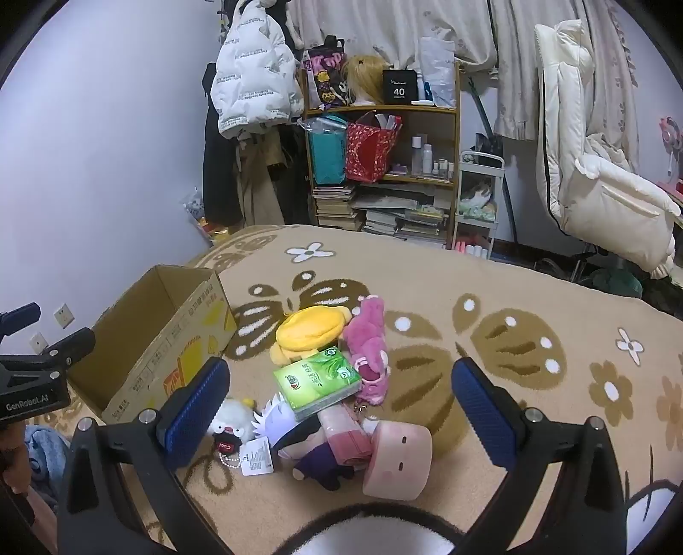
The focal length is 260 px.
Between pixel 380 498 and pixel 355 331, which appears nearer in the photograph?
pixel 380 498

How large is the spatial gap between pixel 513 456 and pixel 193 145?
1.566 meters

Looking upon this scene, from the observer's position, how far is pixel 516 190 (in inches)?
42.80

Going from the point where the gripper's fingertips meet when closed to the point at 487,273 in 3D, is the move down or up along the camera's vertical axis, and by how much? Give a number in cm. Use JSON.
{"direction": "up", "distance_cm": 5.5}

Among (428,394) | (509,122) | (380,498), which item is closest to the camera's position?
(380,498)

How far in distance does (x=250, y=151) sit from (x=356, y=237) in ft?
2.693

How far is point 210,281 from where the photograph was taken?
0.319m

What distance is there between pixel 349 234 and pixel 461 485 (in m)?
0.576

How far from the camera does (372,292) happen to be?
0.445 meters

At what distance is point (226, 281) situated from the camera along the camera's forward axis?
500 millimetres

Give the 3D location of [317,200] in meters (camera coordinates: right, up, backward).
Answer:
(-0.119, 0.409, -1.257)

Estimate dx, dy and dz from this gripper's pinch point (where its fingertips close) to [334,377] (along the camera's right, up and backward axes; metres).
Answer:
(-0.007, -0.055, -0.114)

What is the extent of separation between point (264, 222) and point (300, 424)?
122.8 centimetres

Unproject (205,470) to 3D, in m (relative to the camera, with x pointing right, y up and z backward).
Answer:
(-0.154, -0.212, -0.212)

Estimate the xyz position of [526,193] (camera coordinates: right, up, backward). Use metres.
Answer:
(0.969, 0.469, -1.066)

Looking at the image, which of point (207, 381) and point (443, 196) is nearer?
point (207, 381)

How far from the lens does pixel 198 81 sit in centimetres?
96.0

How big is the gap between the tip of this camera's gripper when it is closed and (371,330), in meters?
0.163

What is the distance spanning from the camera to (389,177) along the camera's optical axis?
109.2 cm

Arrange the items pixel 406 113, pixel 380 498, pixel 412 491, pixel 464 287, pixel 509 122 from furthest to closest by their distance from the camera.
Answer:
pixel 406 113, pixel 509 122, pixel 464 287, pixel 380 498, pixel 412 491

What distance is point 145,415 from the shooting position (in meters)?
0.058

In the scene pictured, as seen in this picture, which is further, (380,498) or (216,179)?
(216,179)

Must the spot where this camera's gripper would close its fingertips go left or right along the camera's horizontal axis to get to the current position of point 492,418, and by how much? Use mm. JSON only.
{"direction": "right", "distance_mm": 49}

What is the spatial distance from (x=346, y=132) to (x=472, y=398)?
1140 millimetres

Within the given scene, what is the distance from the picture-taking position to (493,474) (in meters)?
0.187

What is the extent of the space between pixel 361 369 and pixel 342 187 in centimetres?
107.1

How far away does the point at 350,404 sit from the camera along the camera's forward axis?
0.874 feet
